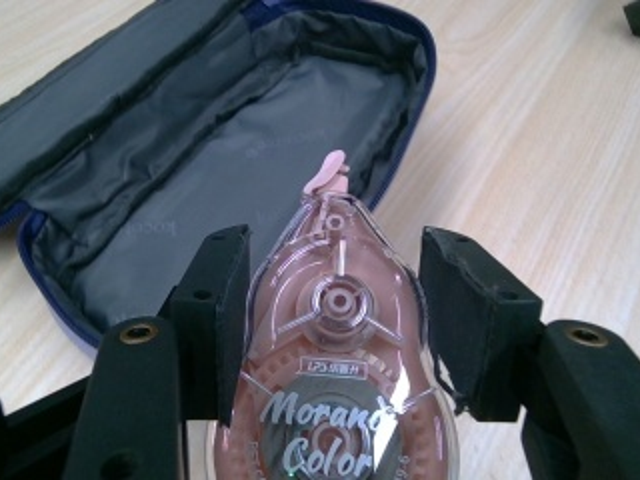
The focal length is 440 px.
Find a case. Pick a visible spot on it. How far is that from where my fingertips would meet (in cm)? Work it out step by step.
Where the fingertips would meet: pixel (337, 269), depth ≈ 11.4 cm
Case: pixel (161, 145), depth ≈ 23.3 cm
Ahead = object depth − fingertip depth = 23.3 − 11.4 = 11.9 cm
Right of the fingertips ≈ -8.4 cm
Down from the fingertips ≈ -5.9 cm
Straight-line distance = √(ahead² + right² + down²) = √(11.9² + (-8.4)² + (-5.9)²) = 15.7 cm
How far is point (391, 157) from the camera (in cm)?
19.1
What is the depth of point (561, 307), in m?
0.194
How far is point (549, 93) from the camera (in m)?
0.267
